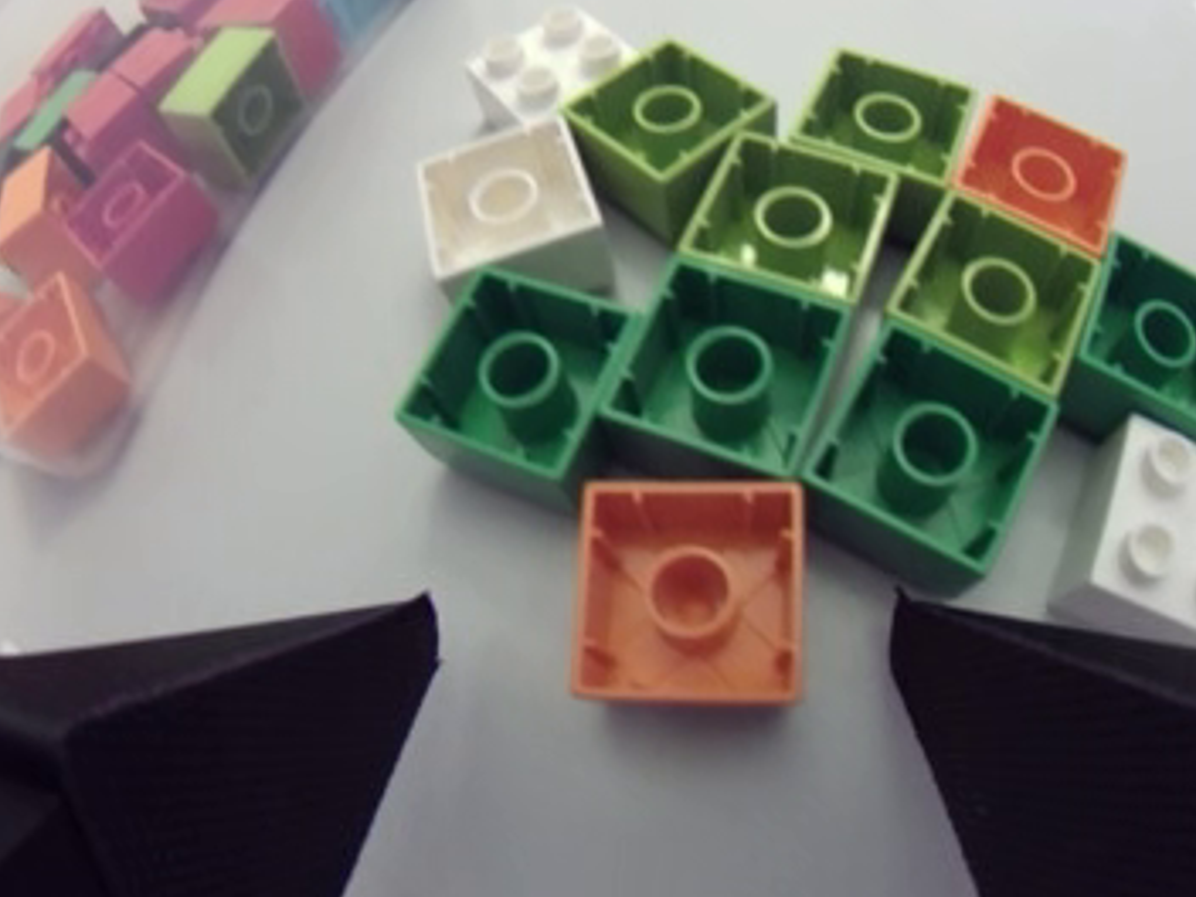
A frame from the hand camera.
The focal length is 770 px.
(1) I'd like to know the width of the orange duplo brick at (688,545). Report lengths in centimeters.
Solution: 3.1 centimeters
